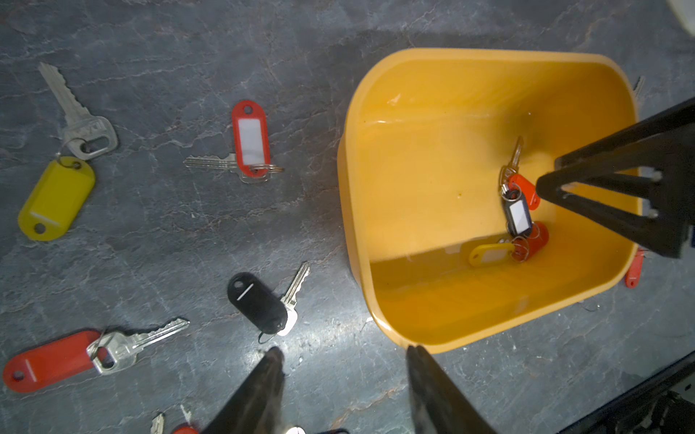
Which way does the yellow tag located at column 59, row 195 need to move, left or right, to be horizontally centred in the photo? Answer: Right
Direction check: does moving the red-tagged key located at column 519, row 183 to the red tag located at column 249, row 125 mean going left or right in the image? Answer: Left
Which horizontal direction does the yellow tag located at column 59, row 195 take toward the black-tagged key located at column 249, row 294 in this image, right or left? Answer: Right
